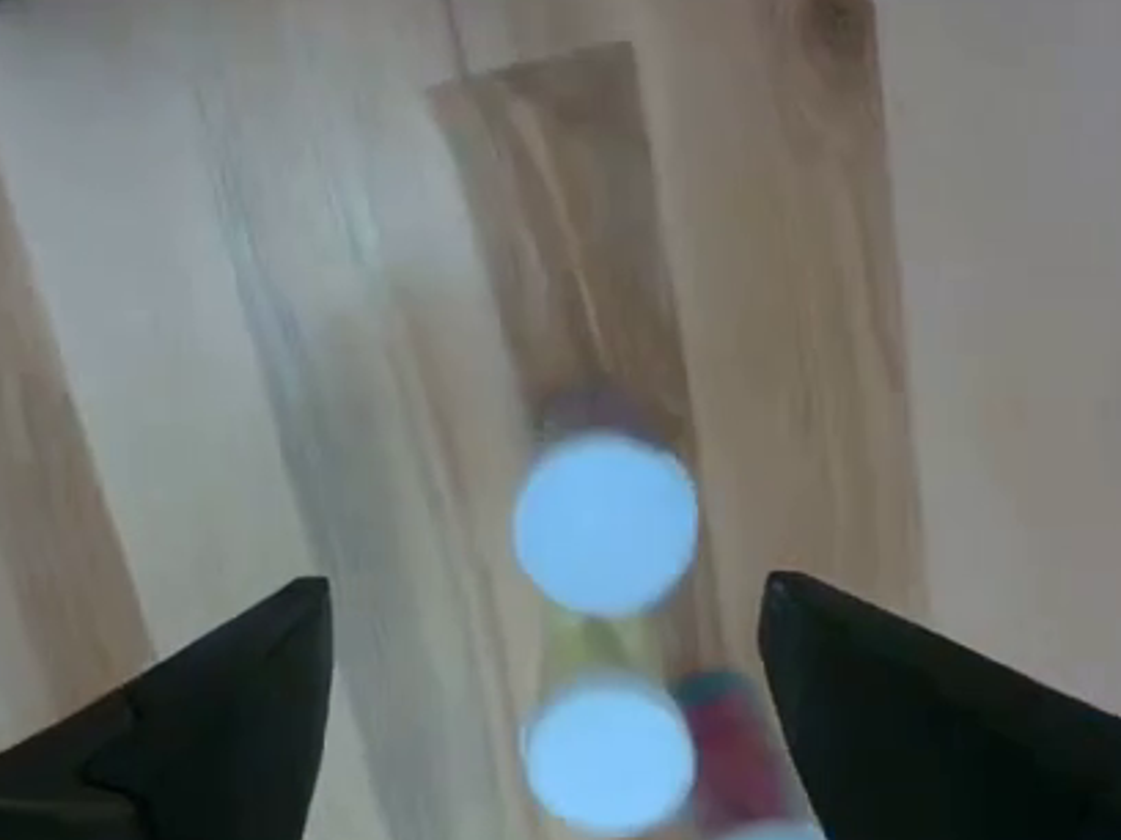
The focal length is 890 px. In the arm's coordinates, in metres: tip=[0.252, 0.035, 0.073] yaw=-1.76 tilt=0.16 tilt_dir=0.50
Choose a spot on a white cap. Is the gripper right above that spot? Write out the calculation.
White cap: at (605, 522)
Where the gripper would land: (549, 568)
Gap right in the image: about 0.008 m
Gap up in the image: about 0.007 m
Image right, in the arm's axes = (cos(yaw), sin(yaw)) = (cos(-1.76), sin(-1.76)) = (-0.188, -0.982)
Image up, in the arm's axes = (-sin(yaw), cos(yaw)) = (0.982, -0.188)
Move = gap right * image right + gap up * image up = 0.008 * (-0.188, -0.982) + 0.007 * (0.982, -0.188) = (0.005, -0.009) m
New position = tip + move = (0.252, 0.035) + (0.005, -0.009) = (0.257, 0.026) m
Distance to move = sqrt(0.005^2 + (-0.009)^2) = 0.010 m
Lined up (within 0.02 m)? 0.010 < 0.02, so yes
